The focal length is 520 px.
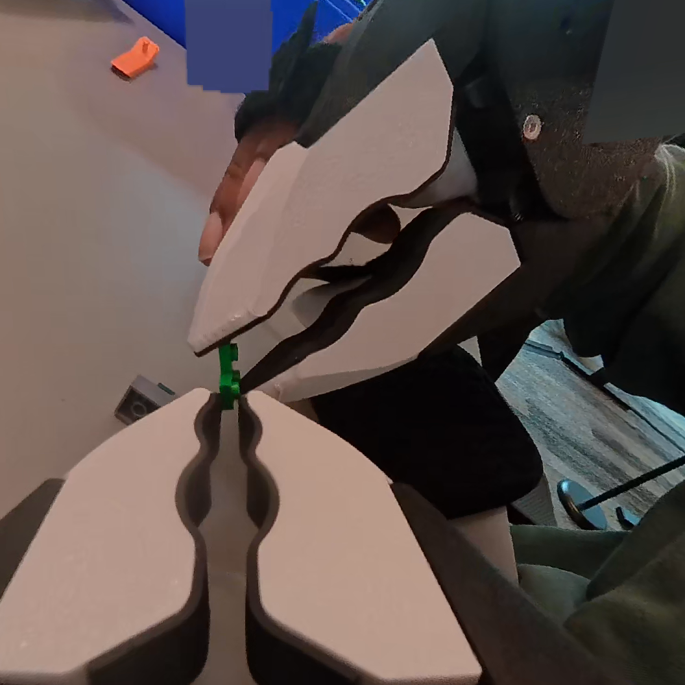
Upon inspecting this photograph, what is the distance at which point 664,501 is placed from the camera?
32.0cm

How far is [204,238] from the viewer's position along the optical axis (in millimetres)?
171

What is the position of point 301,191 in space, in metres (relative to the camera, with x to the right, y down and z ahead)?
(-0.012, -0.035, 0.136)

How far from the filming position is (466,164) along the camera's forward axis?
0.18 metres

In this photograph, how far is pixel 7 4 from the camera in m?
0.37

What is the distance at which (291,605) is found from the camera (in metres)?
0.07

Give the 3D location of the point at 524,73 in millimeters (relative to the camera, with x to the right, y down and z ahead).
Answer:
(41, -63, 157)

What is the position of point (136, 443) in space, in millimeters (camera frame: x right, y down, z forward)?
(-41, 20, 96)

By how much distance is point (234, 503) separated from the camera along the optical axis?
0.662 ft

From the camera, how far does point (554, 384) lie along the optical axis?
3.02 meters

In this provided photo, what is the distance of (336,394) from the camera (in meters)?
0.28

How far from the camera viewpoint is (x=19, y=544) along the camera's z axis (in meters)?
0.07
